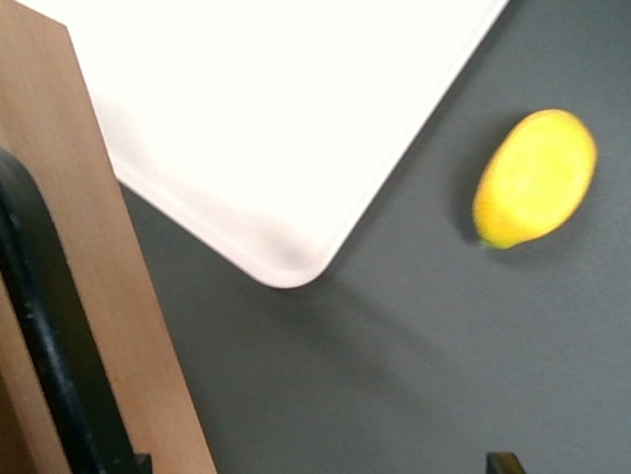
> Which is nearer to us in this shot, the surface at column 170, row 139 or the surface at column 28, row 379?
the surface at column 28, row 379
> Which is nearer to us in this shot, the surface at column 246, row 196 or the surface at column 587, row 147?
the surface at column 587, row 147
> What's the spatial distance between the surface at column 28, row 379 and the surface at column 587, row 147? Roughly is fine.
29 centimeters
